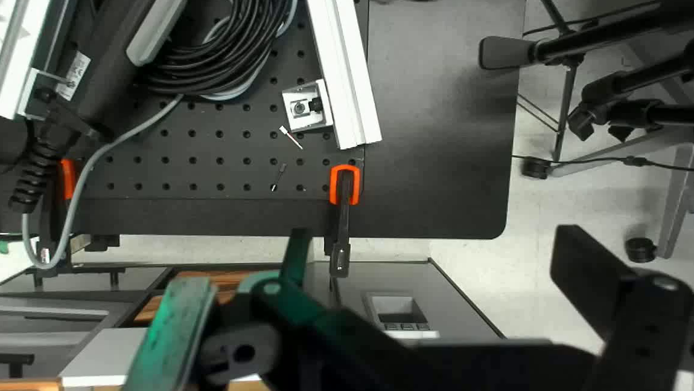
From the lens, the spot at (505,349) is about 94 mm away.
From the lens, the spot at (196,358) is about 92 mm away.
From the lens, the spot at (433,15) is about 418 mm away.
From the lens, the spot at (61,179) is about 418 mm away.
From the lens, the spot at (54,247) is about 412 mm away.
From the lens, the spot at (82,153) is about 383 mm away.
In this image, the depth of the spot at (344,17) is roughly 380 mm.
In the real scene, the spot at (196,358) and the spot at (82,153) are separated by 357 mm, point to point.
